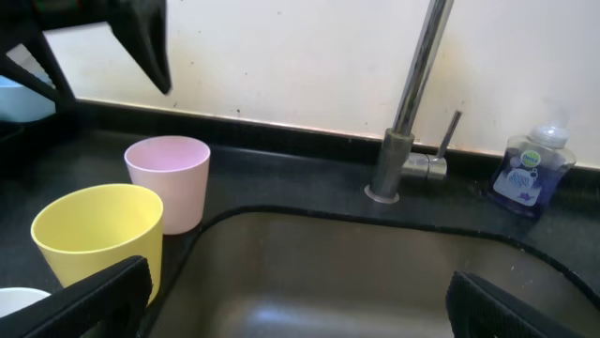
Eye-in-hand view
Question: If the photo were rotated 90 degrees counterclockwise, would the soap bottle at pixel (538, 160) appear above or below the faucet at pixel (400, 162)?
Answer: Above.

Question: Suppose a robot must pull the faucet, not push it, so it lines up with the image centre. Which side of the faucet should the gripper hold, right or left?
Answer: Left.

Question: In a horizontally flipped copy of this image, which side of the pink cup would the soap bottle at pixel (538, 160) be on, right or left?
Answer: Left.

